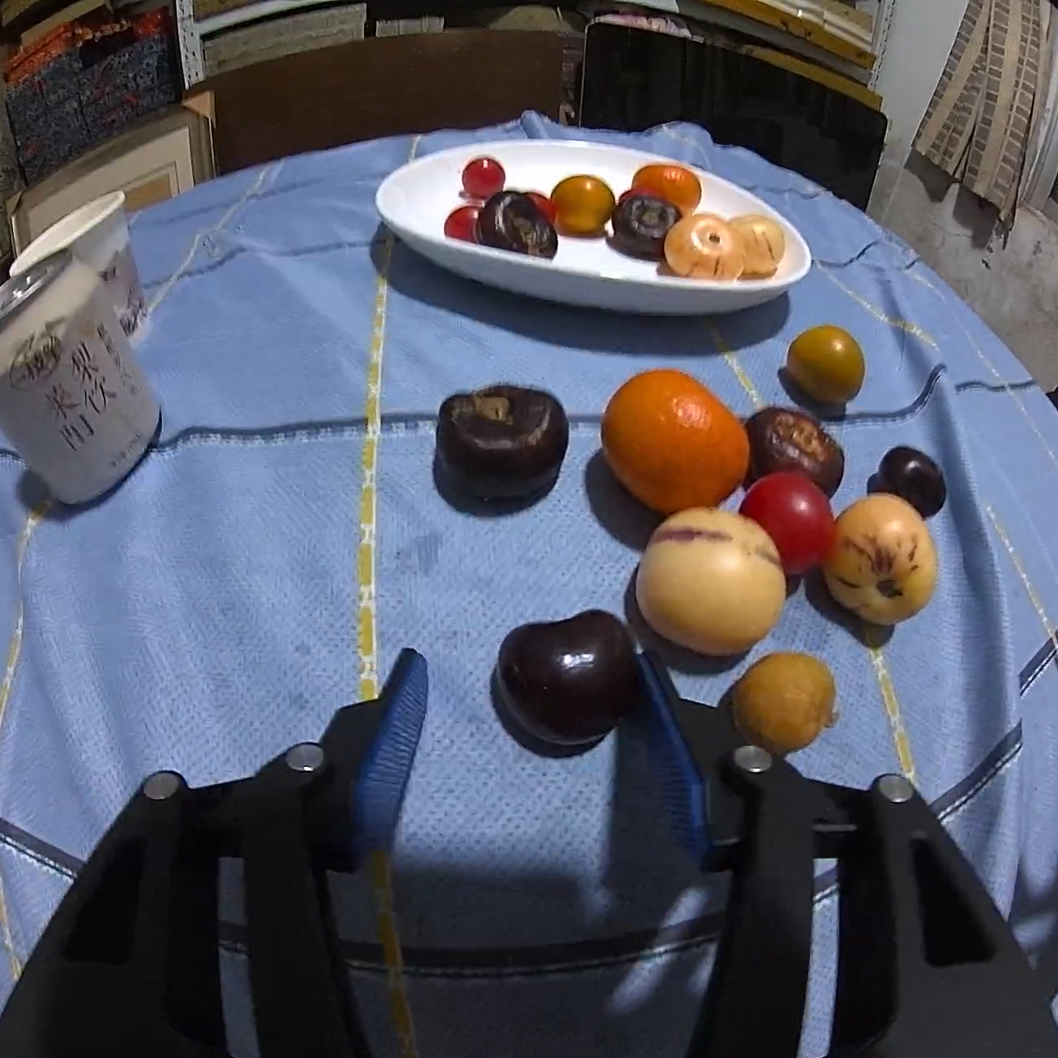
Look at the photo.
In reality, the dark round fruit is 1.5 in wide.
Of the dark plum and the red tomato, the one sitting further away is the red tomato.
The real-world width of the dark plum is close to 1.3 in.
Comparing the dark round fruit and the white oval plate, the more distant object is the white oval plate.
